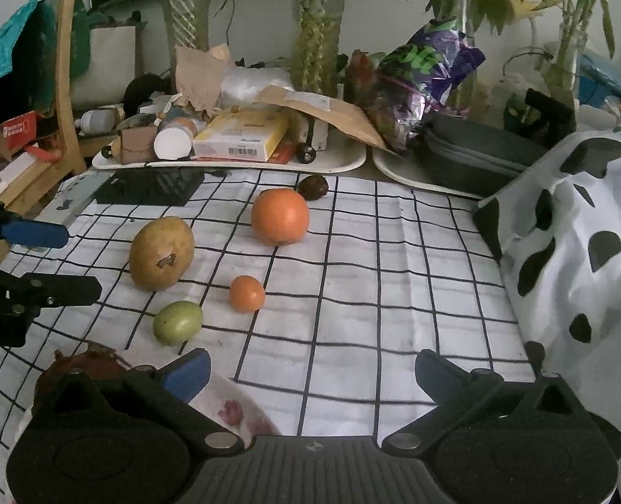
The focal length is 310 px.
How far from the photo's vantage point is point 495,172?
305 mm

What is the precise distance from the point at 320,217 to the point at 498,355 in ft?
0.70

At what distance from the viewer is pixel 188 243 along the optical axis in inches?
9.43

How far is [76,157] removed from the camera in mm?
680

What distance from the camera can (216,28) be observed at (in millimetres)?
817

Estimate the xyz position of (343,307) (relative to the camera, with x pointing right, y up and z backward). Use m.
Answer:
(0.025, -0.043, -0.237)

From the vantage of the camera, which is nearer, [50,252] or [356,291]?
[356,291]

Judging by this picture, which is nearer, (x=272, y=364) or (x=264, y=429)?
(x=264, y=429)

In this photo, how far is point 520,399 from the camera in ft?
0.20

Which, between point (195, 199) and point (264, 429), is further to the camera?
point (195, 199)

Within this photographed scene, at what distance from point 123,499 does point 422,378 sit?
0.11 meters

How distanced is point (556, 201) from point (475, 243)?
10.3cm

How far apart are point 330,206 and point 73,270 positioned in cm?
28.6

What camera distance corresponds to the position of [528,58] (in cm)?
65.9

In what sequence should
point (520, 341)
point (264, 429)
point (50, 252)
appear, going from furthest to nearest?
point (50, 252) > point (520, 341) > point (264, 429)

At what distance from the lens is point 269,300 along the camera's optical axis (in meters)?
0.24

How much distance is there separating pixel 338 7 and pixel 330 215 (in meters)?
0.33

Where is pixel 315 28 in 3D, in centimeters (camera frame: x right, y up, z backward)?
(0.6, 34.1, -38.6)

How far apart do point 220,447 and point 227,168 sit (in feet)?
1.23

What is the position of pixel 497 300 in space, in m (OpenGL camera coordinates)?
(0.170, -0.041, -0.246)

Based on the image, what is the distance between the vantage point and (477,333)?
220 millimetres

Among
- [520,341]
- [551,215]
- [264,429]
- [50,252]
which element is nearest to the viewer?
[264,429]

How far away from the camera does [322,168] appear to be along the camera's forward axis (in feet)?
1.20
